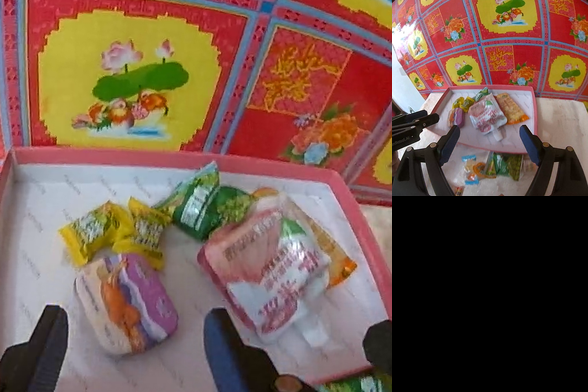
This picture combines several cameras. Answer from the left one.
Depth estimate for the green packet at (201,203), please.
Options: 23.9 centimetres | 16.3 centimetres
23.9 centimetres
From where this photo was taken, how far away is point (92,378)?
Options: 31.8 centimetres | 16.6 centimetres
16.6 centimetres
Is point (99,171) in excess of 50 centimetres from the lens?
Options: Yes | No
No
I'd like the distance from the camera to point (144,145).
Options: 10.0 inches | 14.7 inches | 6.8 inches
10.0 inches
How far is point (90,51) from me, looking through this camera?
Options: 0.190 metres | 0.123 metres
0.190 metres
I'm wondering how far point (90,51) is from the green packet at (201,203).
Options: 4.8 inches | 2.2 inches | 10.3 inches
4.8 inches
